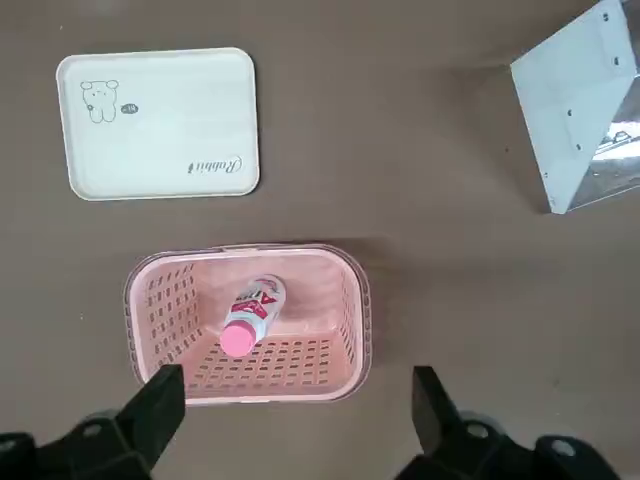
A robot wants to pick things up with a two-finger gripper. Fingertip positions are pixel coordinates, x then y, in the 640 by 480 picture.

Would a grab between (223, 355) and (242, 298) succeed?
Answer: Yes

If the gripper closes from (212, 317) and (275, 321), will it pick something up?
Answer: Yes

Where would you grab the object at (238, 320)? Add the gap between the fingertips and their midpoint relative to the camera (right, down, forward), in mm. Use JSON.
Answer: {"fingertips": [[213, 333], [274, 327]], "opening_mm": 75, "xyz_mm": [-93, 102, 463]}

